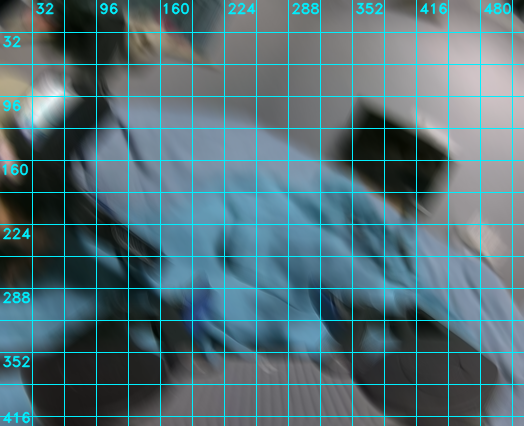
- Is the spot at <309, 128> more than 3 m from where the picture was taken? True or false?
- False
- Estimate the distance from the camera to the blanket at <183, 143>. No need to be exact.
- The blanket at <183, 143> is at a depth of 0.4 m.
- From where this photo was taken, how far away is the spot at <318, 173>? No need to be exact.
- Along the camera's viewing axis, the spot at <318, 173> is 0.7 m out.
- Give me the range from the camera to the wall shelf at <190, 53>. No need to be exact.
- Looking through the camera, the wall shelf at <190, 53> is about 1.5 m away.
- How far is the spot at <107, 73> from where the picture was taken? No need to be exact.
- The distance between the camera and the spot at <107, 73> comes out to 1.2 m.
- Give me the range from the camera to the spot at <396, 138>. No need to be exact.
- The camera sees the spot at <396, 138> at a depth of 1.5 m.
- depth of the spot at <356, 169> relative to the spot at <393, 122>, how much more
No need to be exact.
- The distance from the camera to the spot at <356, 169> minus the distance to the spot at <393, 122> comes out to 0.3 m.
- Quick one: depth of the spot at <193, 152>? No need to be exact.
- The distance between the lens and the spot at <193, 152> is 0.4 m.
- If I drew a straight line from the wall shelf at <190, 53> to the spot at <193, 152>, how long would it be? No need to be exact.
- distance from the wall shelf at <190, 53> to the spot at <193, 152> is roughly 1.7 m
